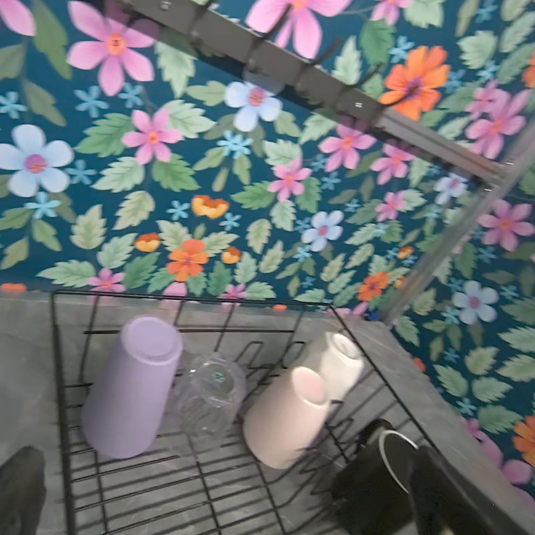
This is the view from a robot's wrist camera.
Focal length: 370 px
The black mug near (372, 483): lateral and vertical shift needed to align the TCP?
right by 164 mm and down by 306 mm

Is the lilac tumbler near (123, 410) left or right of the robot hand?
left

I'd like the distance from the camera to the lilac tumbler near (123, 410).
357 mm

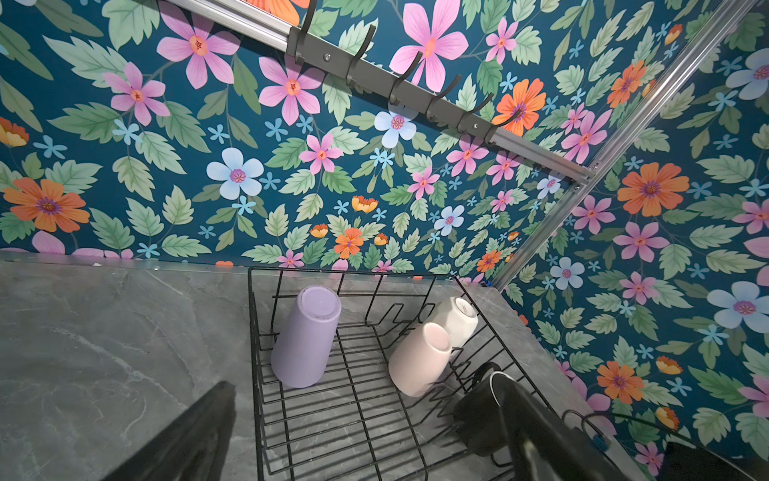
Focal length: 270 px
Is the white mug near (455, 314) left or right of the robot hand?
right

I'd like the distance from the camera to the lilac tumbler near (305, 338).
348 mm

